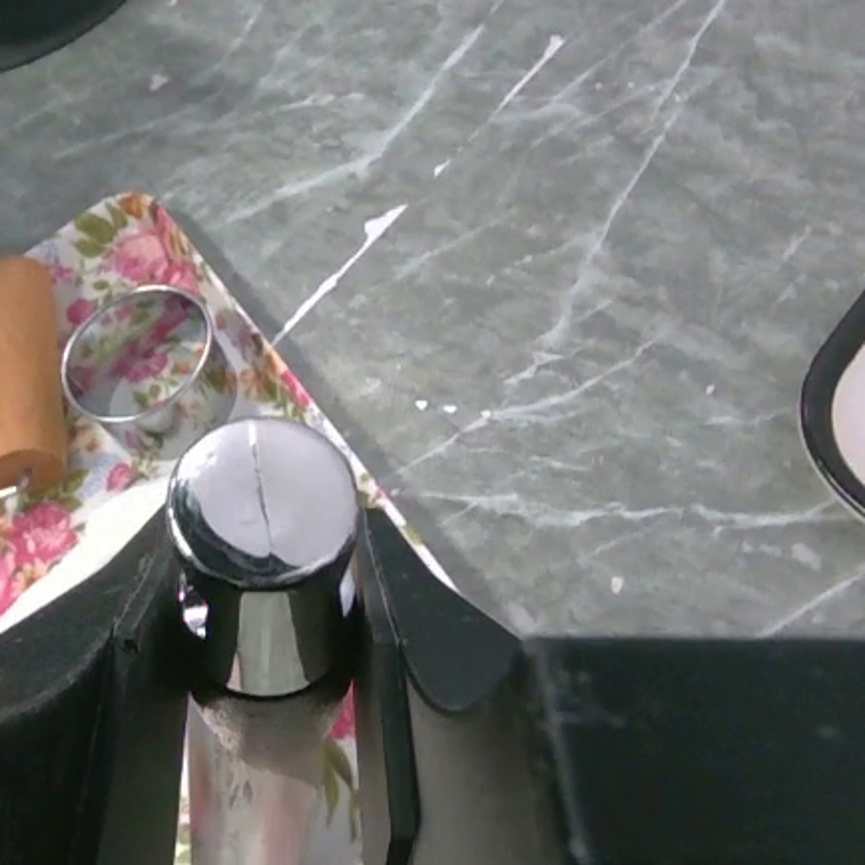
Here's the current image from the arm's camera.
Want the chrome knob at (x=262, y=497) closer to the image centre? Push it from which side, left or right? left
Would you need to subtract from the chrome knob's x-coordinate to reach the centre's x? no
